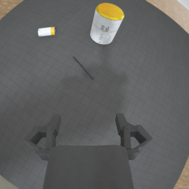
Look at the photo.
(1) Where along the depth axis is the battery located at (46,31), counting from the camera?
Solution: around 11.1 inches
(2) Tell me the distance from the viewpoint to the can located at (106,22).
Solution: around 9.4 inches
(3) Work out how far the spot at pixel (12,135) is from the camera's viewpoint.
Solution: around 8.9 inches
